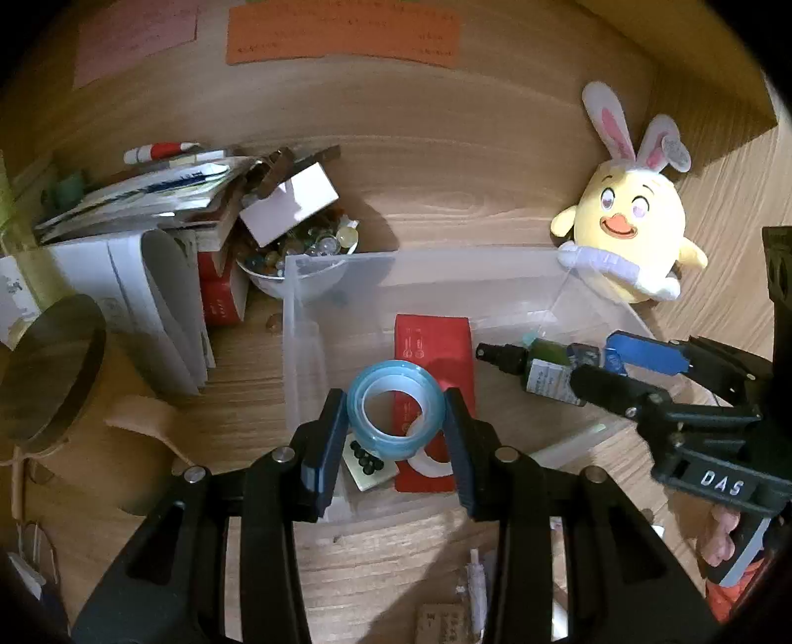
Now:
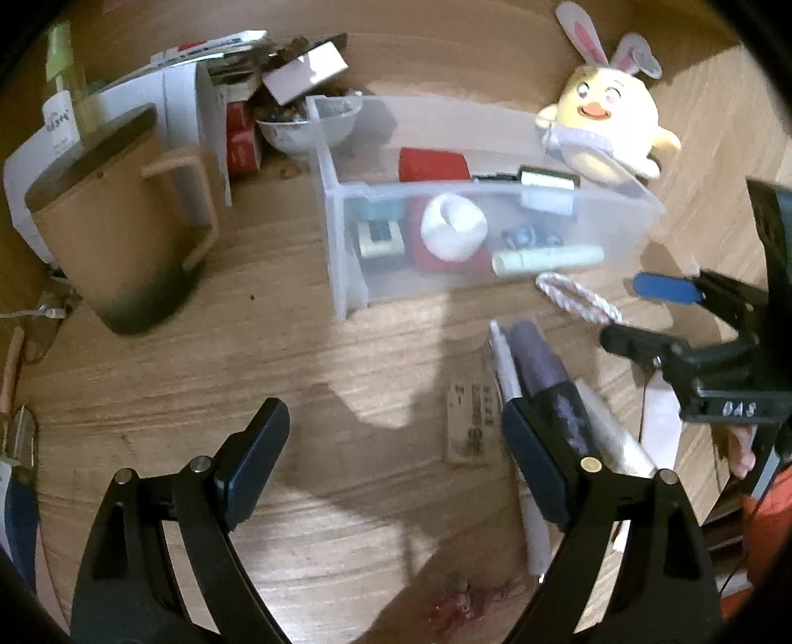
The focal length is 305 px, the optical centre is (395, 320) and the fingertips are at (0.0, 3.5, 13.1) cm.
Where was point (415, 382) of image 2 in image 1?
[394, 601]
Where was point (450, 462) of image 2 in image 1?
out of view
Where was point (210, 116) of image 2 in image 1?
[175, 283]
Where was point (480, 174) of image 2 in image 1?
[486, 341]
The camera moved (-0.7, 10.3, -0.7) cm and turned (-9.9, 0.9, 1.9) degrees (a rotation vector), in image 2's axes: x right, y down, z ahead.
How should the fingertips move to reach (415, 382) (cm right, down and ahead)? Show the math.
Same point in image 1: (394, 601)
Lens distortion: too large to triangulate
Depth by eye: about 14.4 cm
Right of the camera = (x - centre x) * depth / focal length = (415 - 395) * 14.4 / 305 = 0.9 cm
Down from the camera = (y - centre y) * depth / focal length = (382 - 320) * 14.4 / 305 = 2.9 cm
From the fingertips = (right, down, depth) - fingertips = (0.9, 2.9, 14.4) - (0.0, 3.5, 13.1) = (0.9, -0.6, 1.3) cm
Would the fingertips close on that exact spot? maybe
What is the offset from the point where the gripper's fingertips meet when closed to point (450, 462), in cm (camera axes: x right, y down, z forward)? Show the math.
Same point in image 1: out of view, so can't triangulate
Depth by eye: about 11.5 cm
Right of the camera: about 2.3 cm
Down from the camera: about 5.9 cm
From the fingertips = (right, down, depth) - fingertips = (2.3, 5.9, 11.5) - (0.0, 3.5, 13.1) = (2.3, 2.4, -1.6) cm
Would the fingertips close on that exact spot? no
